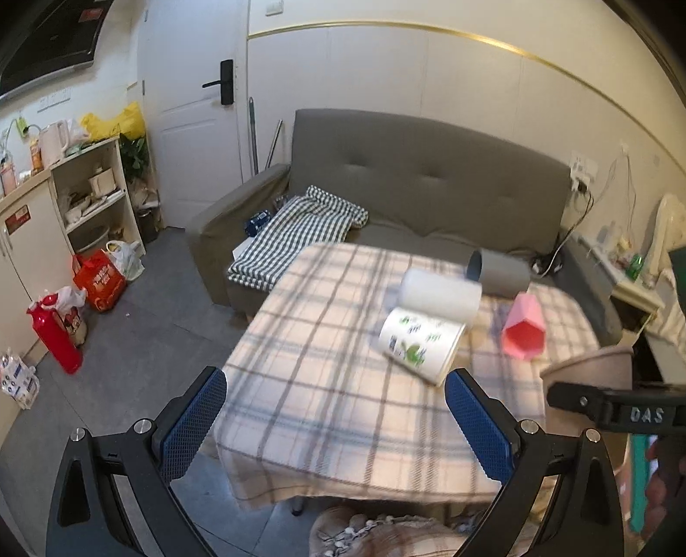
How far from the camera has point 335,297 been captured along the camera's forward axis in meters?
0.380

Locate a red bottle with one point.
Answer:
[55, 335]

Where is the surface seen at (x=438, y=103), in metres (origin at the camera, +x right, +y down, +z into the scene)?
(0.380, -0.696, 0.843)

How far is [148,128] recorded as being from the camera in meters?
1.215

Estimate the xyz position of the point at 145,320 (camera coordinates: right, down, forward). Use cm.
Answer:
(-88.8, 17.8, 95.9)

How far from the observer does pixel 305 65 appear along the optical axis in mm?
874

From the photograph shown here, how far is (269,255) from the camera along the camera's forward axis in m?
0.793

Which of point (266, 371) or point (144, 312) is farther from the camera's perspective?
point (144, 312)

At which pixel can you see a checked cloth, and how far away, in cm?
(296, 231), 85.1 cm

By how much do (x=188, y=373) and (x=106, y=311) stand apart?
700 millimetres

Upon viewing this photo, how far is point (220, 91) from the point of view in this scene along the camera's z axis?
3.243ft

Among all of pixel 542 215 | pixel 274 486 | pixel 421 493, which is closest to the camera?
pixel 421 493

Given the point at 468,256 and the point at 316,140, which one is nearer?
the point at 468,256

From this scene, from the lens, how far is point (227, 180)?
52.29 inches

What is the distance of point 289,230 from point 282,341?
61.1 cm

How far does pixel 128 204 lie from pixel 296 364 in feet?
5.357

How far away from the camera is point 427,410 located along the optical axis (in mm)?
244

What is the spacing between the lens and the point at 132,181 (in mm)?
1311

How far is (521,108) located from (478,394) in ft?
3.872

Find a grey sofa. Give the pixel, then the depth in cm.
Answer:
(431, 178), 91.4 cm
